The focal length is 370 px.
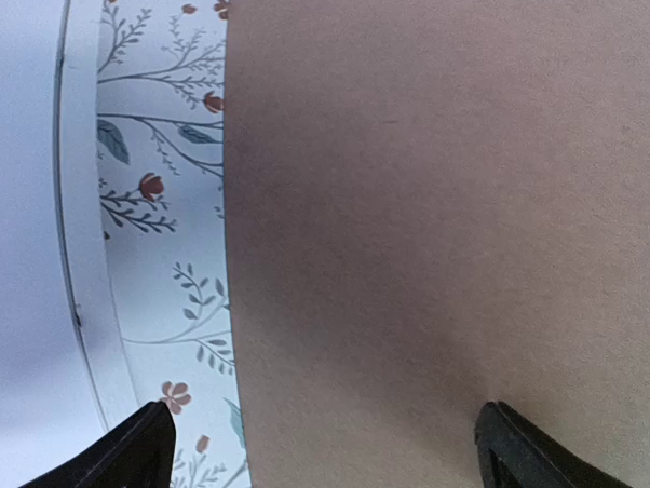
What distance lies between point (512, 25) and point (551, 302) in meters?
0.072

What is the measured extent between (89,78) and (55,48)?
2.8 centimetres

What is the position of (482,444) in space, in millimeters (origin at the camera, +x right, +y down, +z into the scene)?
(45, 58, 89)

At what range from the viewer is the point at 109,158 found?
132mm

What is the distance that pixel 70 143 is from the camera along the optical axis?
0.111 m

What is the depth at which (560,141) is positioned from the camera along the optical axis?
73mm

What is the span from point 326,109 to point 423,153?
41mm

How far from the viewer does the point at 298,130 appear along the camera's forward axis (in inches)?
5.14

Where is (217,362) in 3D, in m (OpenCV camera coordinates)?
(-0.050, 0.056, 0.162)

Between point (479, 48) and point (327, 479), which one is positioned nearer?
point (479, 48)

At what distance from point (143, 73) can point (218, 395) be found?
0.505 ft

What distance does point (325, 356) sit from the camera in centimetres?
12.7

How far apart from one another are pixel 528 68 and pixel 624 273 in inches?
2.16

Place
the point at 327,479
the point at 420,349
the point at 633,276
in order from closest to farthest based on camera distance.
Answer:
the point at 633,276, the point at 420,349, the point at 327,479

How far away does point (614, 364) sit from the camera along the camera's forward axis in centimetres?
6.6

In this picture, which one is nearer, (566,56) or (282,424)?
(566,56)

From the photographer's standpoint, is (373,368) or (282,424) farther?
(282,424)

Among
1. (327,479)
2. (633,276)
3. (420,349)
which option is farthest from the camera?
(327,479)

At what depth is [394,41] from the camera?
0.101m

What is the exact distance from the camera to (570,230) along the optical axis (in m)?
0.074

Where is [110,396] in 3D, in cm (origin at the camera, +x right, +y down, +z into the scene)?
(-8.7, 6.2, 12.3)

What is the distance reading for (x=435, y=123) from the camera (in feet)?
0.311

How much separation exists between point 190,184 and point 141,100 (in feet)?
0.147
